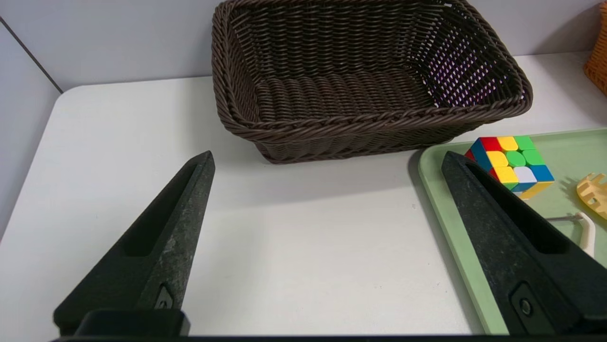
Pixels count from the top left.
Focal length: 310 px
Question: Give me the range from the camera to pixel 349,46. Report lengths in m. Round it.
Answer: approx. 0.40 meters

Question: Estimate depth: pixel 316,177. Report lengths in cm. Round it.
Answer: approx. 34 centimeters

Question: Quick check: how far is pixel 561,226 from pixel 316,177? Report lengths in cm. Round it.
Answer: approx. 26 centimeters

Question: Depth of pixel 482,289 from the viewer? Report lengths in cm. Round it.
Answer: approx. 28 centimeters

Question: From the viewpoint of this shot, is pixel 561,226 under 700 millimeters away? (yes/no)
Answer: yes

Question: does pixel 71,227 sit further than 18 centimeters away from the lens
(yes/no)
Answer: yes

